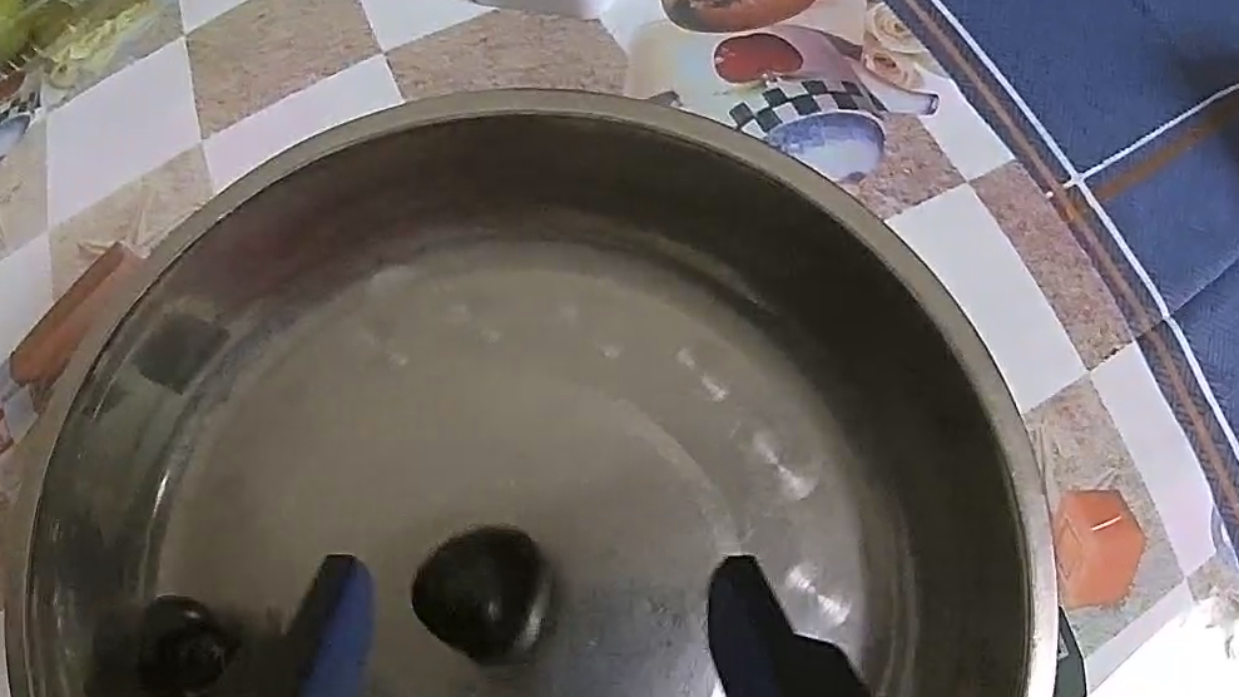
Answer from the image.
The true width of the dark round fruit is 1.1 inches.
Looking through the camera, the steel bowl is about 5.6 inches away.
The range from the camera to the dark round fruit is 5.7 inches.
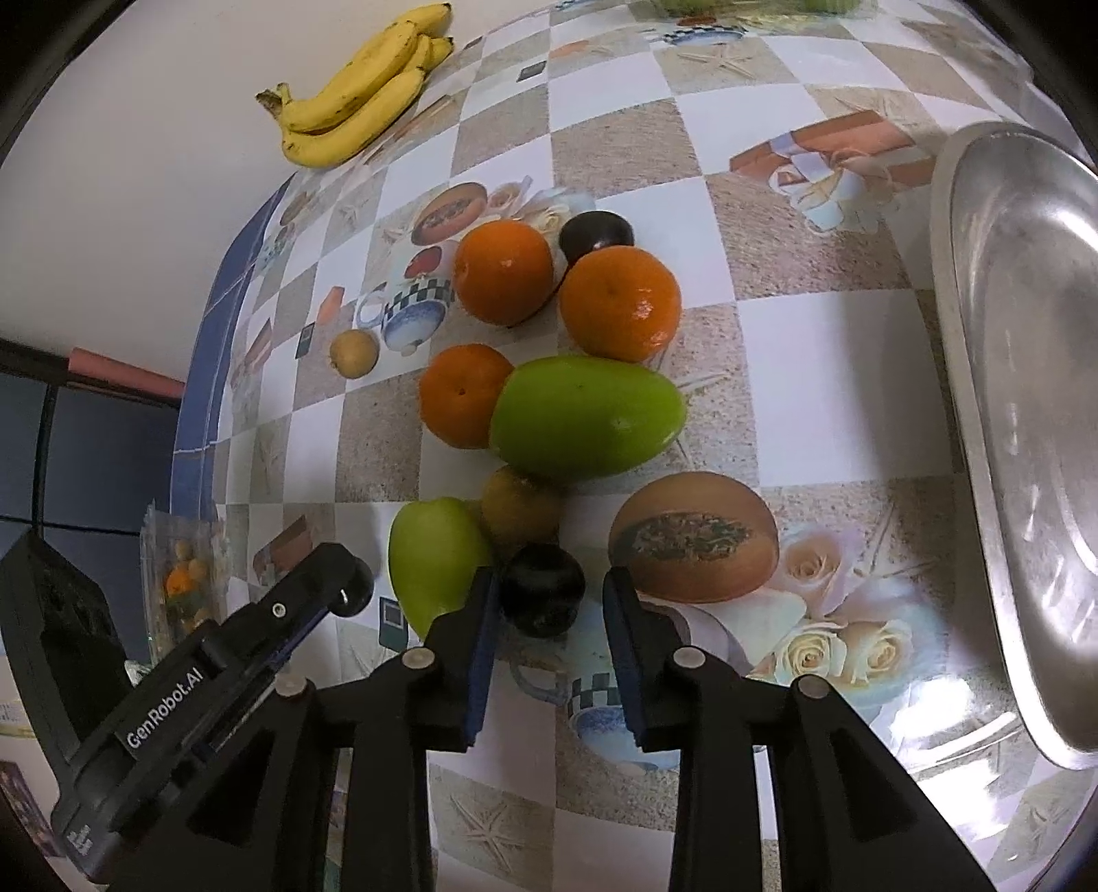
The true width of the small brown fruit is 1.1 inches.
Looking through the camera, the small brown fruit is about 4.9 inches away.
